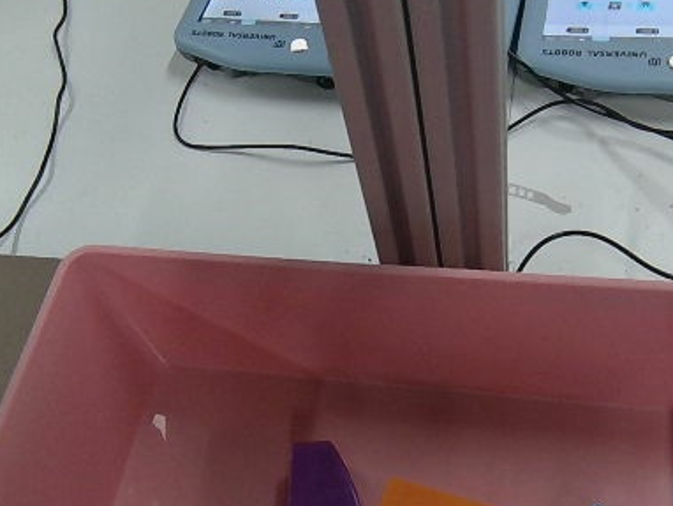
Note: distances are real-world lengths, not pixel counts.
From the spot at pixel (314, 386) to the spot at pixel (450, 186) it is 5.8 inches.
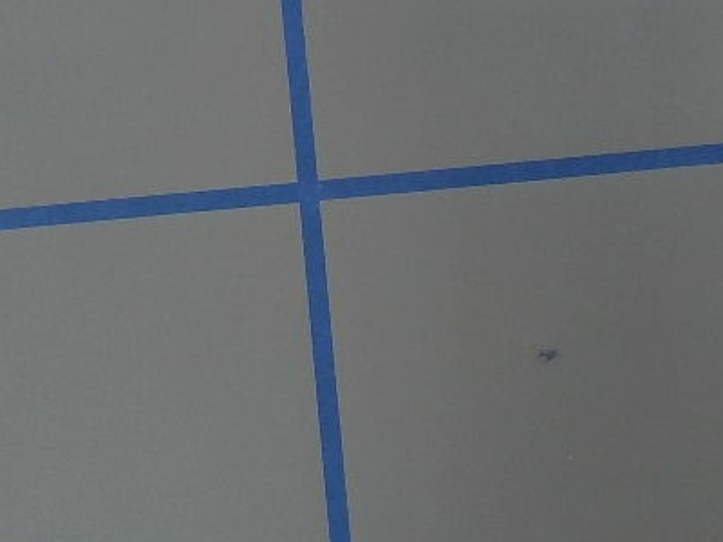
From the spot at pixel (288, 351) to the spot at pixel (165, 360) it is 2.3 inches.
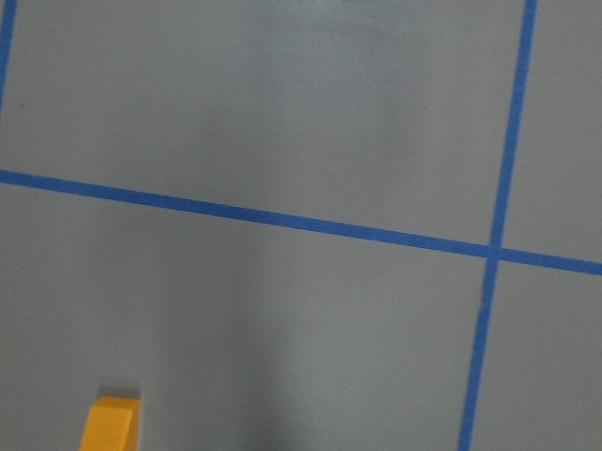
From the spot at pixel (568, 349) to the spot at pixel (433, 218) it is 6.1 inches.
